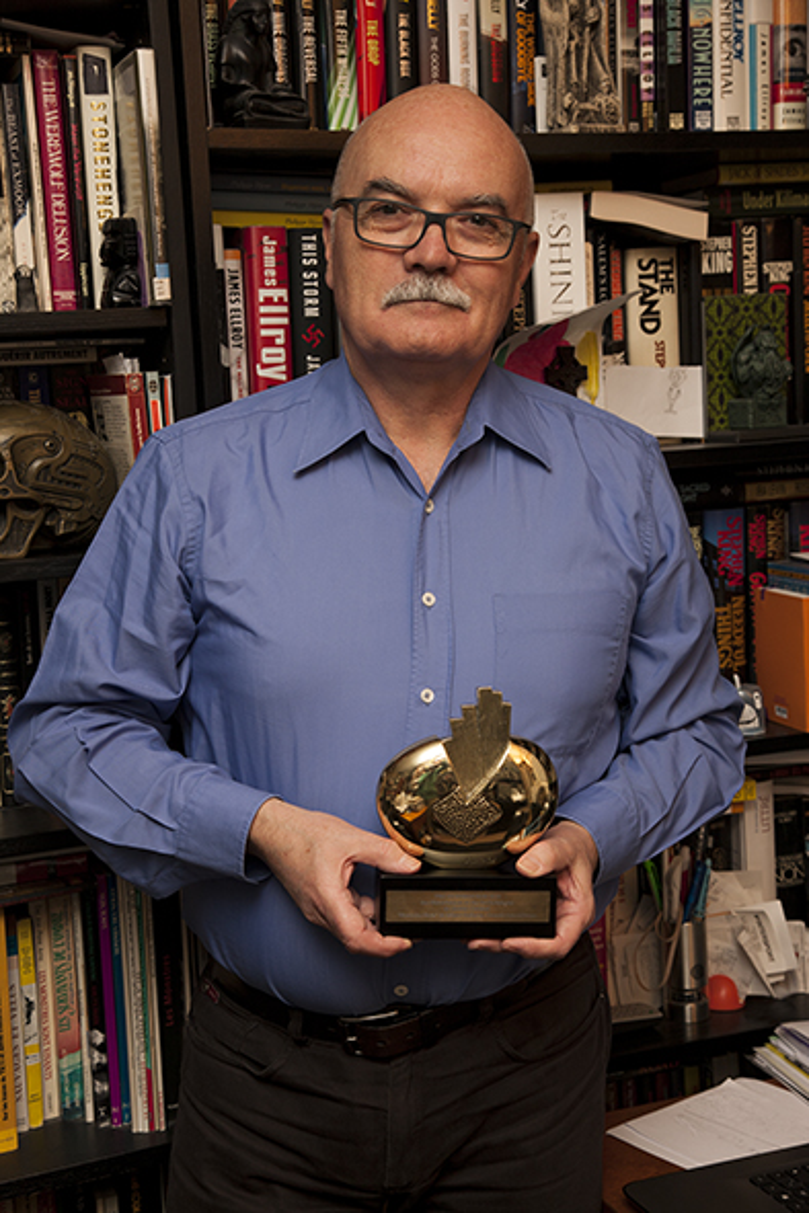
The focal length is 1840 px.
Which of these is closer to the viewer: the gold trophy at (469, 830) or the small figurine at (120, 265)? It looks like the gold trophy is nearer.
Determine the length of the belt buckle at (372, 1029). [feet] About 0.2 feet.
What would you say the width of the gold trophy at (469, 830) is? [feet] It measures about 0.4 feet.
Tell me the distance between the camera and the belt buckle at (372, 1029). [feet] I'd estimate 4.7 feet.
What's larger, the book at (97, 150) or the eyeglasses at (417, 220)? The bigger one is the book.
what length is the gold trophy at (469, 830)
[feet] Roughly 0.6 feet at its longest.
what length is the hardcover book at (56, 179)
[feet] Around 0.8 feet long.
